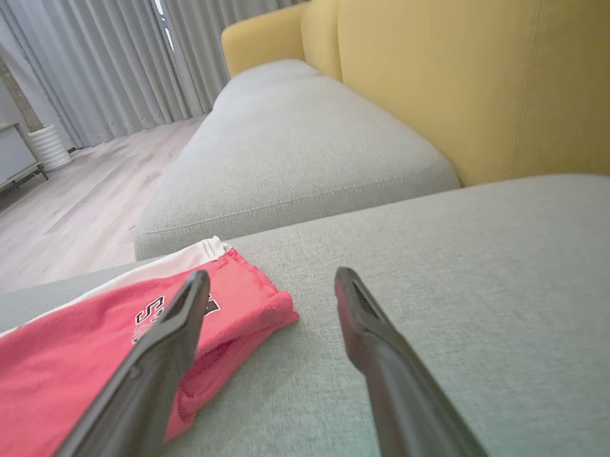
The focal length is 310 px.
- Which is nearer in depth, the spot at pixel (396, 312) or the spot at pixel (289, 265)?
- the spot at pixel (396, 312)
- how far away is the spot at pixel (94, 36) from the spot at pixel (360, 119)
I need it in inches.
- ~134.9 inches
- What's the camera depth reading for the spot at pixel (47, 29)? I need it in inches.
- ~108.6 inches
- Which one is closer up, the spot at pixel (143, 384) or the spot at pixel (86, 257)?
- the spot at pixel (143, 384)
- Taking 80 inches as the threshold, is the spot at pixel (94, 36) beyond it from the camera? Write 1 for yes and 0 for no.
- 1
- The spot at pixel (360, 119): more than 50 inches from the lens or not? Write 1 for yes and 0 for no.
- 0
